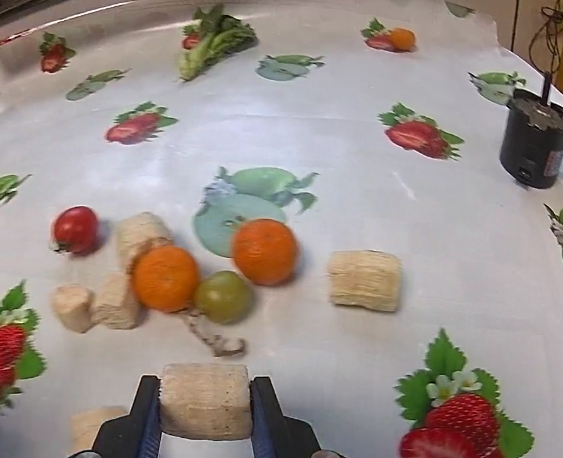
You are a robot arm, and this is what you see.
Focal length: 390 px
> Ranking the beige cork block located at column 206, row 409 and the spot at pixel column 283, row 105 by distance from the camera, which comes out farther?
The spot at pixel column 283, row 105
> How do the spot at pixel column 417, row 82 and the spot at pixel column 323, row 268 compare, which is closer to the camera?
The spot at pixel column 323, row 268
> How far is the spot at pixel column 107, row 131 to the beige cork block located at column 206, row 409, in inches?
13.5 inches
> I want to know how far the spot at pixel column 457, row 91 is from the camera. Answer in inches.
15.7 inches
> I want to know how far the spot at pixel column 107, row 131 is from the camera. Answer in inches.
14.2 inches
